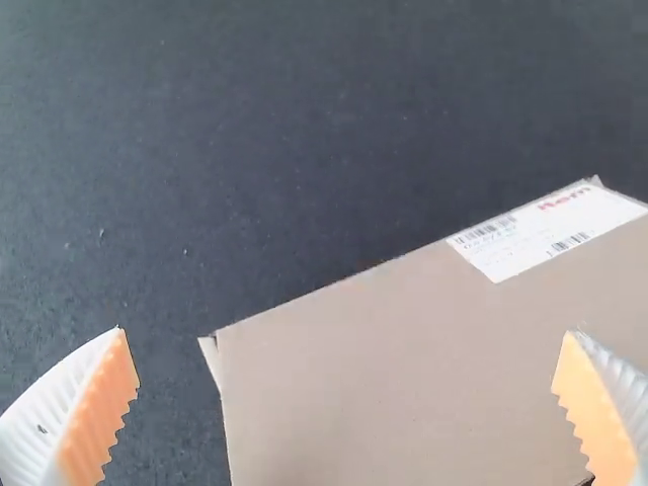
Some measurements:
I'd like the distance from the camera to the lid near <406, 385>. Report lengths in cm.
17.5 centimetres

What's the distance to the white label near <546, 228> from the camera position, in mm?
207 millimetres

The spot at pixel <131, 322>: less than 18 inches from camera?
yes

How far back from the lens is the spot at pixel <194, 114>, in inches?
12.7 inches

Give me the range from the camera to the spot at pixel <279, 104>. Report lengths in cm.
32.5 centimetres

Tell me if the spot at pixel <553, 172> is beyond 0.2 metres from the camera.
yes

